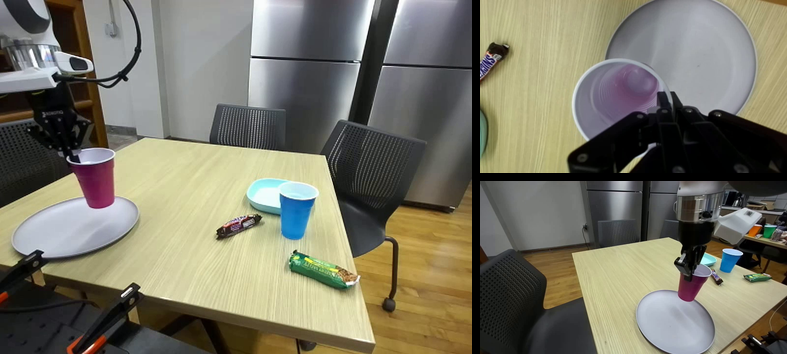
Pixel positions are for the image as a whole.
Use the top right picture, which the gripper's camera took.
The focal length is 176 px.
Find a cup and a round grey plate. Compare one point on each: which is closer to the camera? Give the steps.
Cup: at (614, 96), depth ≈ 22.9 cm
Round grey plate: at (695, 55), depth ≈ 31.2 cm
Compare the depths: 22.9 < 31.2
Answer: cup
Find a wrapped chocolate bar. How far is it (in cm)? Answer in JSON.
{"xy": [491, 60], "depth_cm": 35.4}
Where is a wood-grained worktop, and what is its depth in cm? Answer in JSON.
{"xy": [552, 72], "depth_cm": 35.9}
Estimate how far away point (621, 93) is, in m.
0.242
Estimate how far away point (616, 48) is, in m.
0.324
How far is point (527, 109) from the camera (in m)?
0.391
